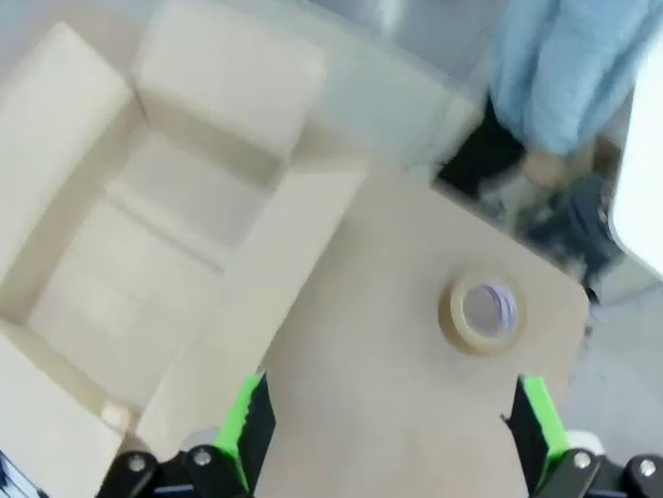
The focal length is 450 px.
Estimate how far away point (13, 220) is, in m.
0.42
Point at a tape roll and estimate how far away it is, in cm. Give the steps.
Pixel: (480, 312)
Endpoints: (481, 270), (481, 354)
Apparent span = 354 - 270 = 84 px
Real span ≈ 11.0 cm
Distance from the camera = focal length · real span / apparent span = 450 · 11.0 / 84 = 58.9 cm
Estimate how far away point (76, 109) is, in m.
0.46
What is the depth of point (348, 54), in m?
1.80
